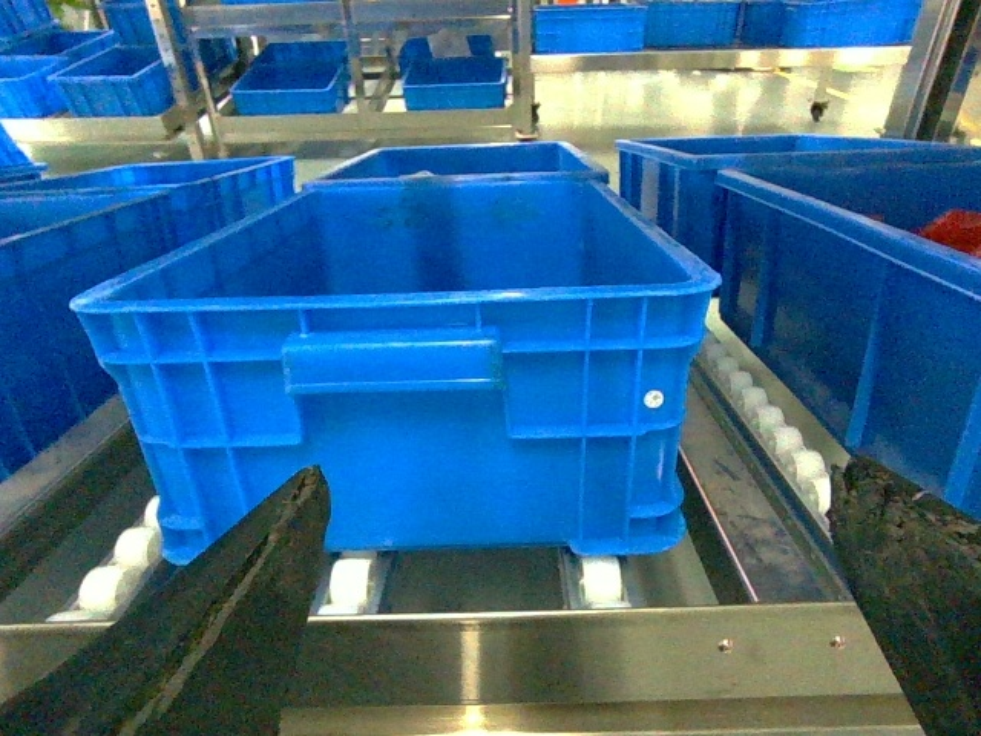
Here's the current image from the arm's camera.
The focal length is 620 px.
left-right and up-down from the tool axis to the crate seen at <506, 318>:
0.009 m left / 0.048 m down
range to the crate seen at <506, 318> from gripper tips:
0.195 m
